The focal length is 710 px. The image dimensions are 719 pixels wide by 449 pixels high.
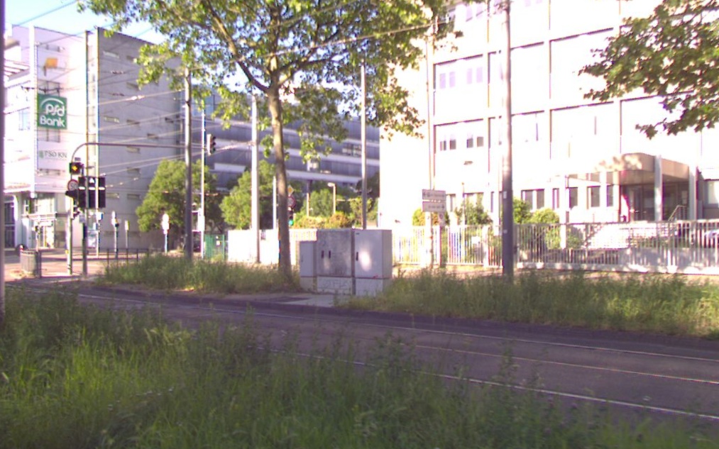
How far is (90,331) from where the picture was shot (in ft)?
22.3

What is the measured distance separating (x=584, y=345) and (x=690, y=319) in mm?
1563

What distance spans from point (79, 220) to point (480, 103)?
34.7 meters

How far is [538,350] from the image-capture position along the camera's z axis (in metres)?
9.53

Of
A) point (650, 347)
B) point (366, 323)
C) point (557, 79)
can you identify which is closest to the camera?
point (650, 347)

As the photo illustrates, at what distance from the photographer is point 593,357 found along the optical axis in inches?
358

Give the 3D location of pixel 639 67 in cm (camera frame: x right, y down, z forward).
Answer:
(557, -306, 1444)

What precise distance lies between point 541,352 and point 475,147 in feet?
147

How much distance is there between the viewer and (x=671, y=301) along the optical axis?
1087cm

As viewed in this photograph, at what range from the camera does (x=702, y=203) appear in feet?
139

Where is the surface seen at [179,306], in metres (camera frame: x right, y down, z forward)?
(-4.21, 1.86, 16.38)

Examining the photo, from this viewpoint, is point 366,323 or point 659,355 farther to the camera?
point 366,323

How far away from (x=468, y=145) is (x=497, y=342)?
4974 cm

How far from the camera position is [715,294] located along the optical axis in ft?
36.6

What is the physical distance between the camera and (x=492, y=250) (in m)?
32.3

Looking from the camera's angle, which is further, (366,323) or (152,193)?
(152,193)

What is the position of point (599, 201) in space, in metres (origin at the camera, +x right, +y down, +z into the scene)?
(17.12, -1.60, 51.68)

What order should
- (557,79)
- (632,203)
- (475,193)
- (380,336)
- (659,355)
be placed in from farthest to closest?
(475,193), (557,79), (632,203), (380,336), (659,355)

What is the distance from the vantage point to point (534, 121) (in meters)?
49.9

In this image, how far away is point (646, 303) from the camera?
1109cm

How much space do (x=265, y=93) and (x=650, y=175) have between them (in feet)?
81.5

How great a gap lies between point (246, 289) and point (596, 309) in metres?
9.48
